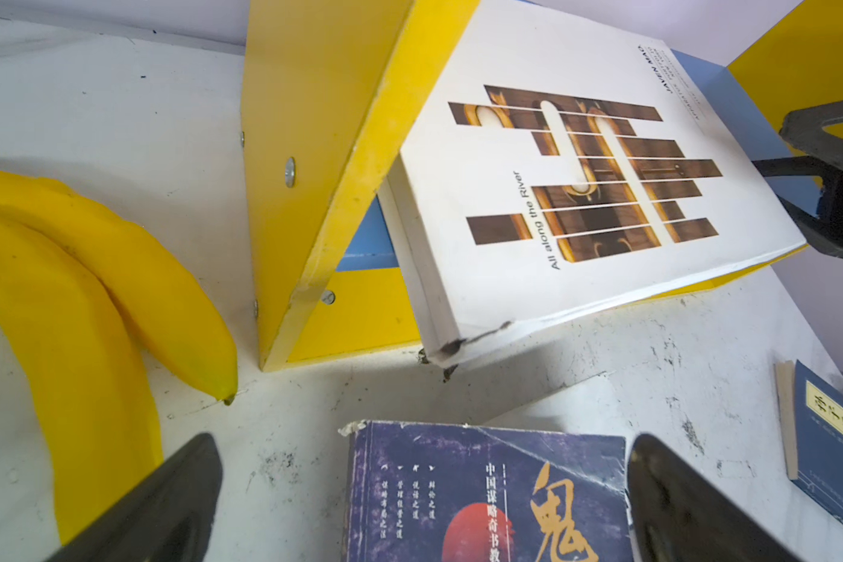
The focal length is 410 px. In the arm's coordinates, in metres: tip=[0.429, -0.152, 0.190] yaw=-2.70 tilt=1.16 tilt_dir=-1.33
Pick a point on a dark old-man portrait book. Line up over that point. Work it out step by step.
Dark old-man portrait book: at (485, 511)
Spot straight below the gripper: (301, 514)
Error right in the image ≈ 0.081 m
Error up in the image ≈ -0.001 m
Image right, in the arm's axes = (cos(yaw), sin(yaw)) = (cos(-2.70), sin(-2.70)) = (-0.904, -0.427)
Image up, in the arm's axes = (-sin(yaw), cos(yaw)) = (0.427, -0.904)
Move = error right × image right + error up × image up = 0.081 × (-0.904, -0.427) + (-0.001) × (0.427, -0.904) = (-0.074, -0.034) m
New position = tip + move = (0.429, -0.152) + (-0.074, -0.034) = (0.355, -0.186) m
Distance to move = √((-0.074)² + (-0.034)²) = 0.081 m
Lined up already (within 0.02 m)? 0.081 ≥ 0.02, so no
